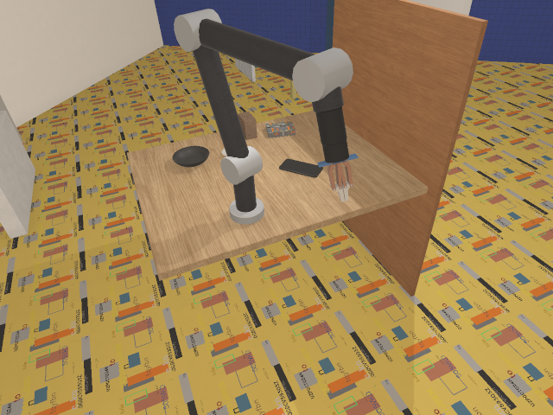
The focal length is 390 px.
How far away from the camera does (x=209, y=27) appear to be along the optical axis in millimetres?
964

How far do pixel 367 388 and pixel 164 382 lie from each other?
30.35 inches

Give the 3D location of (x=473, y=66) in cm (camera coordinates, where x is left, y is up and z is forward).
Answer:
(-57.7, 41.3, 113.9)

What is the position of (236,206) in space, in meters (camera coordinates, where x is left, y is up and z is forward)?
(0.132, 0.004, 1.276)

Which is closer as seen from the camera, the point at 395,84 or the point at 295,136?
the point at 395,84

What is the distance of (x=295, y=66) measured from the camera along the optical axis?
80.2 centimetres

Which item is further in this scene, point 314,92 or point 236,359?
point 236,359

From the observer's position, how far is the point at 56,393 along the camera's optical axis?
1.482m

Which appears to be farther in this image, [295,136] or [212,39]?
[295,136]

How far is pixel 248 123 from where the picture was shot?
5.502 feet

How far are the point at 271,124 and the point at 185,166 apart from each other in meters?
0.473

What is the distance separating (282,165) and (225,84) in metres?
0.512

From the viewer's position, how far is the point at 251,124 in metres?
1.686

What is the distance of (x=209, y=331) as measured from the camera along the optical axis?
1670mm

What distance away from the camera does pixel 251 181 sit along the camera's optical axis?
1.206 meters

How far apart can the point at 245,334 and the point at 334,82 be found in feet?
3.920

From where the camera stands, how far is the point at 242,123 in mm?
1706
